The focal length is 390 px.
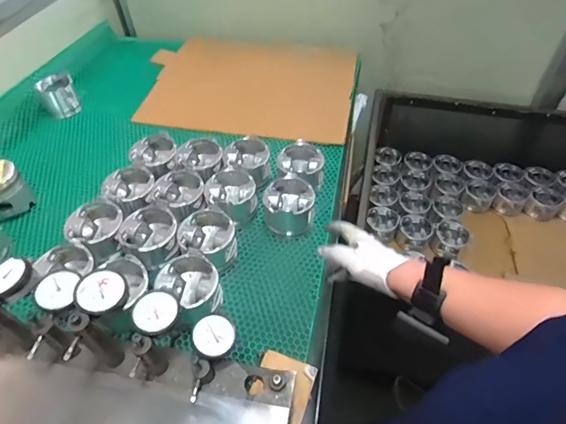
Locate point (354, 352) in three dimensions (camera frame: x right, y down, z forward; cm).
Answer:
(22.3, 43.8, 120.2)

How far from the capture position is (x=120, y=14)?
5.184ft

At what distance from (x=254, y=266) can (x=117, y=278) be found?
0.332 metres

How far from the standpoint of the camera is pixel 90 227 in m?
0.758

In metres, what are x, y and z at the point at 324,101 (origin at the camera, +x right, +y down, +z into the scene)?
(0.142, -0.375, 1.304)

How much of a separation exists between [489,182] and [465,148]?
0.664 feet

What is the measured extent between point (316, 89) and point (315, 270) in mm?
754

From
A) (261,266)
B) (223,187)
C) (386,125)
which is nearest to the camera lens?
(261,266)

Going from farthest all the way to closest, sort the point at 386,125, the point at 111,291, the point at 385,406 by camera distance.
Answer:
1. the point at 386,125
2. the point at 385,406
3. the point at 111,291

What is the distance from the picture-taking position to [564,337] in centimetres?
27.2

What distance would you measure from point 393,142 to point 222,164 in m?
1.123

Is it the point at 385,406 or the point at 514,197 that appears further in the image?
the point at 514,197

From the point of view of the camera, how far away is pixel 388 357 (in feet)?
3.885

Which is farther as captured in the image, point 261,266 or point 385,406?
point 385,406

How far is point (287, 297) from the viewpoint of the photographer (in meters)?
0.715

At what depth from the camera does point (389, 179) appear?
154.3 cm

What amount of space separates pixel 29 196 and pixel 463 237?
1.251m

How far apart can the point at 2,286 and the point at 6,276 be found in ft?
0.041

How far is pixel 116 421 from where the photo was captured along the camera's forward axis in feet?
1.485

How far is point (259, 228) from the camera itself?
2.677ft

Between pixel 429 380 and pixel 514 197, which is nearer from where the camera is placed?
pixel 429 380

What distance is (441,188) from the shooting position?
4.864 feet

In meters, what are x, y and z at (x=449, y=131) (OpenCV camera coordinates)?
(0.713, -0.344, 1.630)
